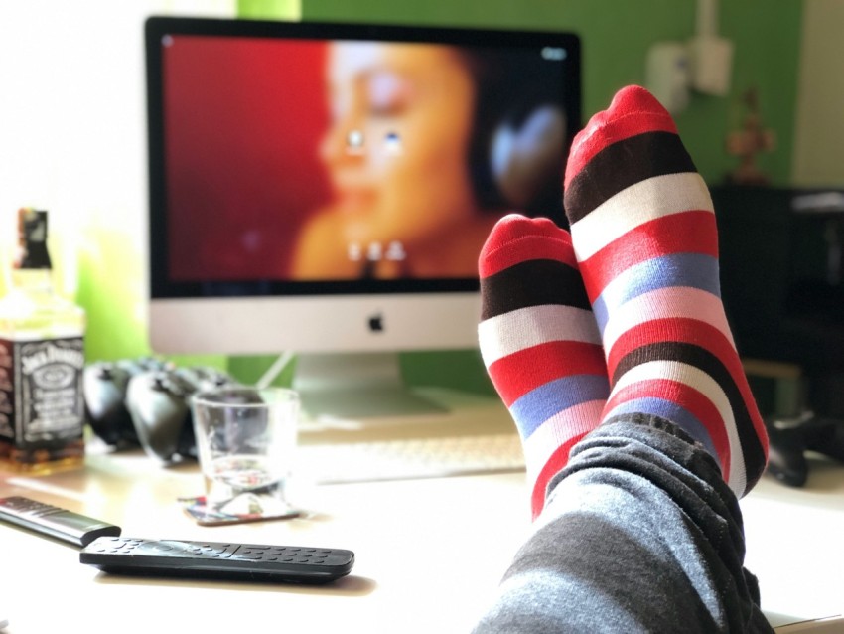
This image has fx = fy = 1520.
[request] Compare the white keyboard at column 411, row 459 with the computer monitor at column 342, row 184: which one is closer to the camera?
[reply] It's the white keyboard.
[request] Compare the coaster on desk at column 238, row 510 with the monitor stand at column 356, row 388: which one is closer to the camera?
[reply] It's the coaster on desk.
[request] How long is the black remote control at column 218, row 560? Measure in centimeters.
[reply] It's 19.7 cm long.
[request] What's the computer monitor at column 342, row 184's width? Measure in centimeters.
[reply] Close to 48.3 cm.
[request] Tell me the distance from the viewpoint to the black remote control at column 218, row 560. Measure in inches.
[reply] Maybe 42.9 in.
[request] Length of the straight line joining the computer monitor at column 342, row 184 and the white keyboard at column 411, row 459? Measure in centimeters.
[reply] I get 35.8 cm.
